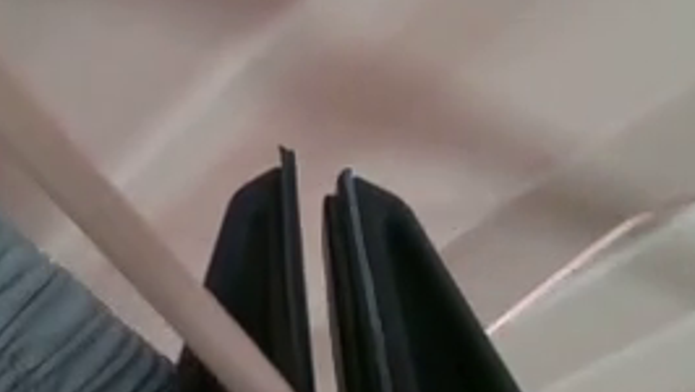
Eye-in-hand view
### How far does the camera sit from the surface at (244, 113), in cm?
45.9 centimeters

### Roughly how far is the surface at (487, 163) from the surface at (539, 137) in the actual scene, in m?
0.036 meters

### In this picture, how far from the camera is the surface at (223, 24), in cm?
40.1 centimeters

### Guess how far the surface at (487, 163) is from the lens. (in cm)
56.7 centimeters

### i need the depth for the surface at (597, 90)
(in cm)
53.4 centimeters

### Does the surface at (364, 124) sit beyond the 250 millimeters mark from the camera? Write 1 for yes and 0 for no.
1

